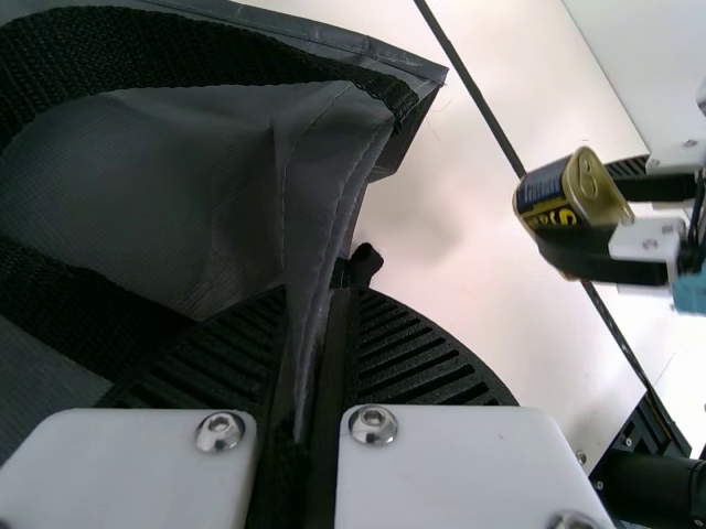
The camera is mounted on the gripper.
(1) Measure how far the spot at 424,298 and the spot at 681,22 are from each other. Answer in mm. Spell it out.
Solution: Five hundred seventeen millimetres.
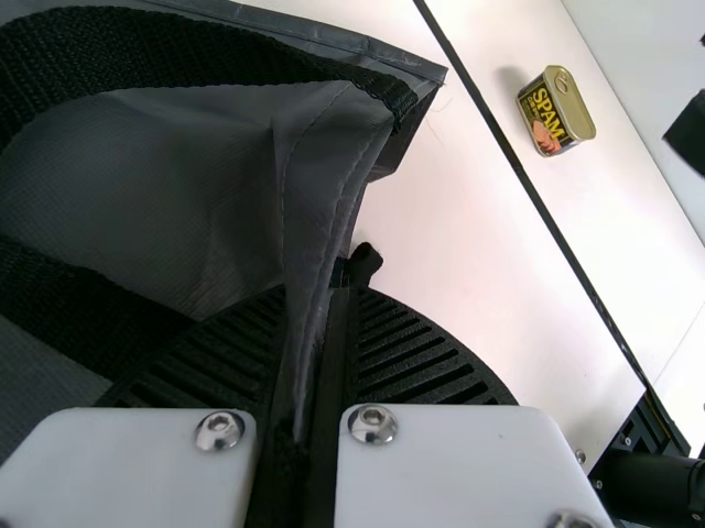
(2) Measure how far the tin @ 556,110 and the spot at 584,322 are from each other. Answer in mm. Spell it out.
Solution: Two hundred thirty millimetres.
